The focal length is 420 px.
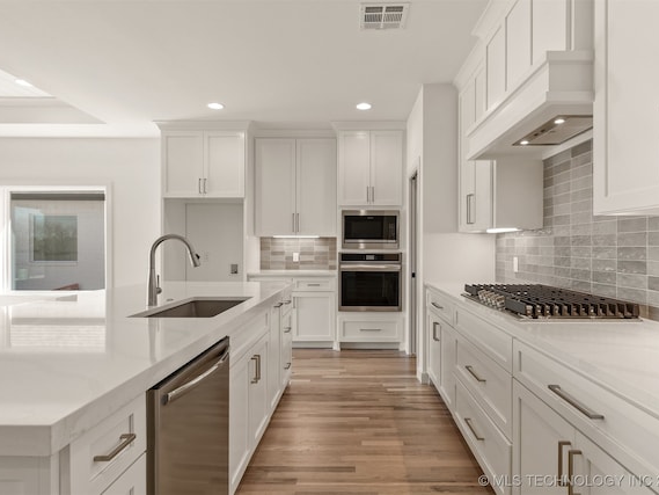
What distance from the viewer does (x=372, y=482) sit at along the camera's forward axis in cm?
210

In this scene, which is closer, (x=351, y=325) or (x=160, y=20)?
(x=160, y=20)

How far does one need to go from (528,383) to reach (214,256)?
4.51 m

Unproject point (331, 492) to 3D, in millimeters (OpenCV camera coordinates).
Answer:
(10, 1160, 2012)

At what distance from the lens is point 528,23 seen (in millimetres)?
2054

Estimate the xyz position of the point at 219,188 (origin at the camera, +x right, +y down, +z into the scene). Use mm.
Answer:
(-1280, -686, 4897)

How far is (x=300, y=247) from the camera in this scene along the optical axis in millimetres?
5434

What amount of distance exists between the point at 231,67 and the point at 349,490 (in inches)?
122

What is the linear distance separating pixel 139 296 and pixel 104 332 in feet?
3.38

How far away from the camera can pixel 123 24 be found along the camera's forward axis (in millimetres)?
2756

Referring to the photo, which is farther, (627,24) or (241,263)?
(241,263)

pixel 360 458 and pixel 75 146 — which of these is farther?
pixel 75 146

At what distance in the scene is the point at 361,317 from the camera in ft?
15.9

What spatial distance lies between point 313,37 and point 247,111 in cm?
177

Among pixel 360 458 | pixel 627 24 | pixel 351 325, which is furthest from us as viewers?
pixel 351 325

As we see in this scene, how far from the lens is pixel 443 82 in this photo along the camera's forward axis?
3677 mm

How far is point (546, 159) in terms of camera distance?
278cm

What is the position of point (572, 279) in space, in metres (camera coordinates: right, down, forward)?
(1.35, 0.18, 2.39)

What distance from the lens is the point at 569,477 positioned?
119cm

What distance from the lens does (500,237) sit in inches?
140

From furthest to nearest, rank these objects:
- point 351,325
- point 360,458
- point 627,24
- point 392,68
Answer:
point 351,325, point 392,68, point 360,458, point 627,24

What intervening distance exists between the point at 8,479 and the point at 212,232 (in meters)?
4.88

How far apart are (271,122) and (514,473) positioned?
418 cm
